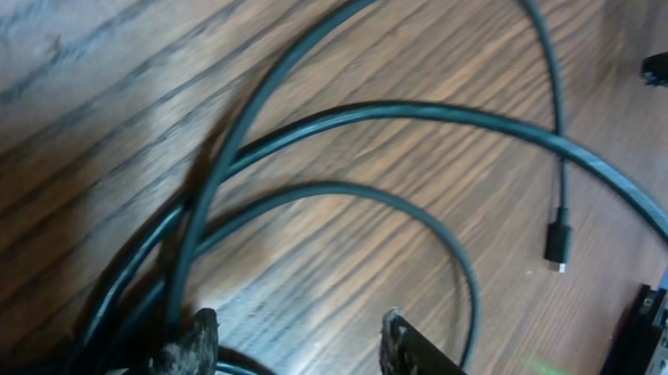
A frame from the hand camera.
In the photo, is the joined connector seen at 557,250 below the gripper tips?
no
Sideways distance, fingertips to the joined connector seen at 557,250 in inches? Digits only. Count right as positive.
6
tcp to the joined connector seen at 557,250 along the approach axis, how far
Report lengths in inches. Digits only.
5
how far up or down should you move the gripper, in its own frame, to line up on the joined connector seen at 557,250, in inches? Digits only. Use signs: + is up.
-2
